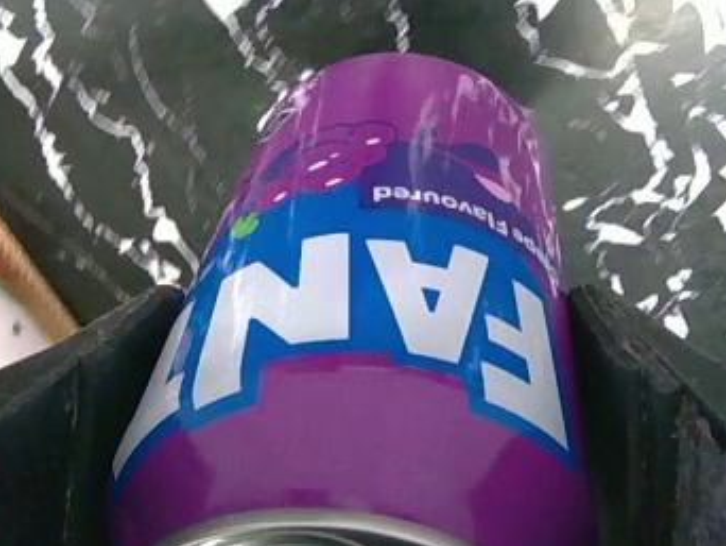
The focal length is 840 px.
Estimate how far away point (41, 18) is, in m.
0.228
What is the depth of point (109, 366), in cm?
10.5
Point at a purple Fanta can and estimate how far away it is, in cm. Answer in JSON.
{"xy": [351, 508], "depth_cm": 8.6}
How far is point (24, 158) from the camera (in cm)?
24.9
